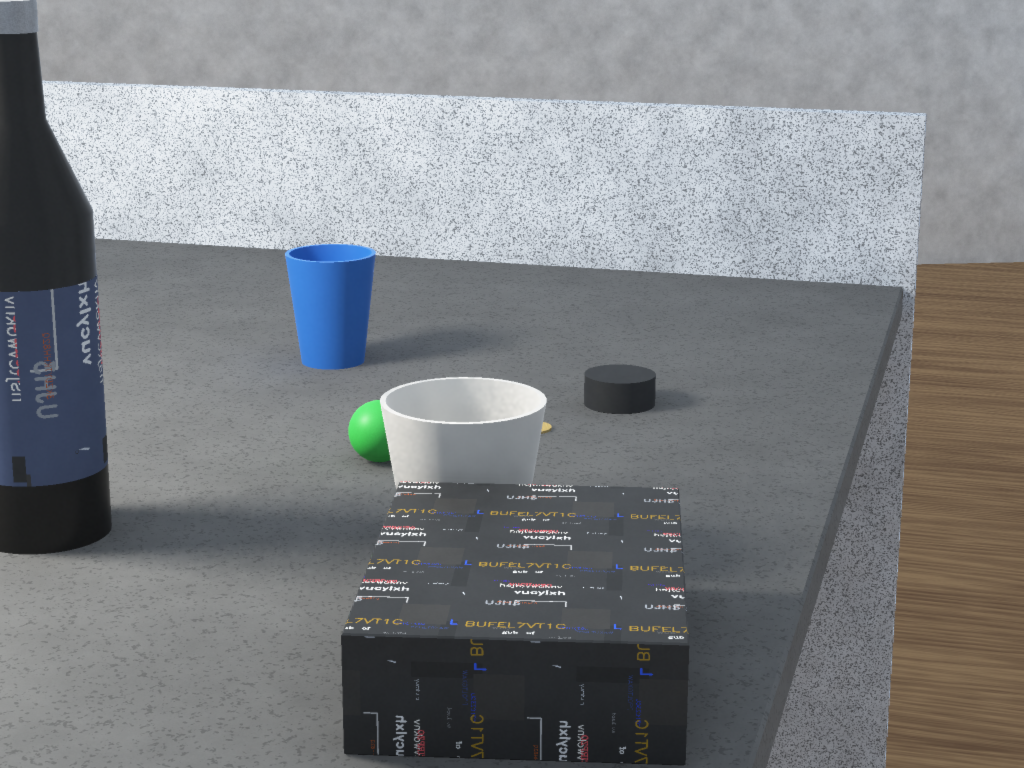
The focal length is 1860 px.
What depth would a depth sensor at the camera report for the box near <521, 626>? About 0.80 m
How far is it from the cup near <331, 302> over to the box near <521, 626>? About 0.63 m
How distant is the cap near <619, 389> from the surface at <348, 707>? About 0.53 m
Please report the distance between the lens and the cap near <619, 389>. About 1.30 m
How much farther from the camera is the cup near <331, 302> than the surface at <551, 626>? About 0.59 m
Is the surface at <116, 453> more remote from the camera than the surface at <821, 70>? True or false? False
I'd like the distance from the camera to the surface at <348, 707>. About 0.80 m
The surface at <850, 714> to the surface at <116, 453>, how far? About 0.88 m
